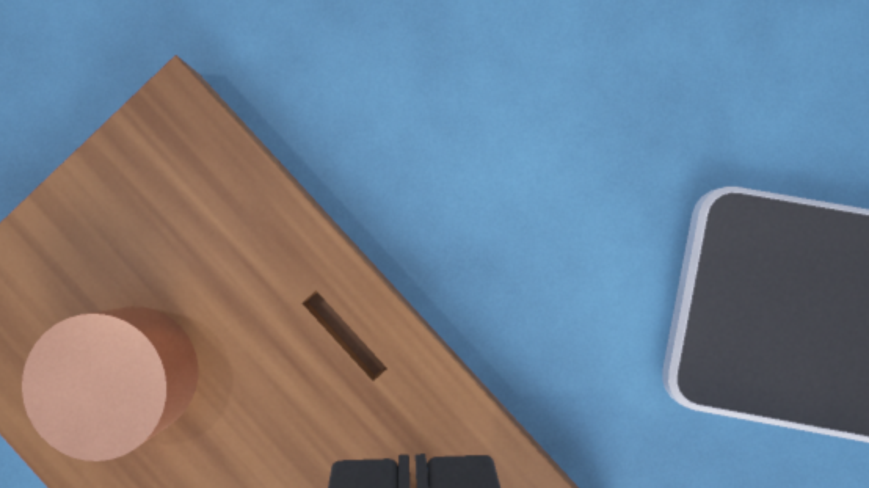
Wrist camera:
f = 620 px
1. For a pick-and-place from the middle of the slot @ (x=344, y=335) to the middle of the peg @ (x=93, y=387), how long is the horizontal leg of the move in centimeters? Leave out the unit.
6.6
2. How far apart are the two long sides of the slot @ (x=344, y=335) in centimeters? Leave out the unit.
0.6
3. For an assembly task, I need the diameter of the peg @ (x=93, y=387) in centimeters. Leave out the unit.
4.0
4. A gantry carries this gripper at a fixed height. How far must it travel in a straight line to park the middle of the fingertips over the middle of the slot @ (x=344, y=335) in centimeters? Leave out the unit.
3.1
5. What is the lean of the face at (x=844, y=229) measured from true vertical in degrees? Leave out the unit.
90
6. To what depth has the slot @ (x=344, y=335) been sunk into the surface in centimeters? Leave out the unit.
1.0
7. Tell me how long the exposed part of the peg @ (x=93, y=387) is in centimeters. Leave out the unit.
2.4
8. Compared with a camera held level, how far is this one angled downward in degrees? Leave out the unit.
88
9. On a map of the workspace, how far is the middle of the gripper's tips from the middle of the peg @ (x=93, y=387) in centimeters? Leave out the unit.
8.7
